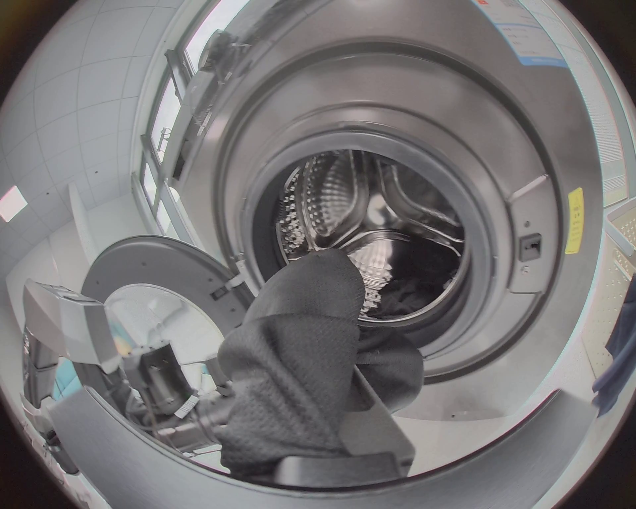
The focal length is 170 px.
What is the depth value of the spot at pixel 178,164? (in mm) 237
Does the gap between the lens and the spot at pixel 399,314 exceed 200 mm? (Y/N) Y.
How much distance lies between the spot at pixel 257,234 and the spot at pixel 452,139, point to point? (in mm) 252
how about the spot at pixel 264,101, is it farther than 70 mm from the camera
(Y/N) Y.
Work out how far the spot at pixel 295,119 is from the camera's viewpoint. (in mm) 135
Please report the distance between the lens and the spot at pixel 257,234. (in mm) 250
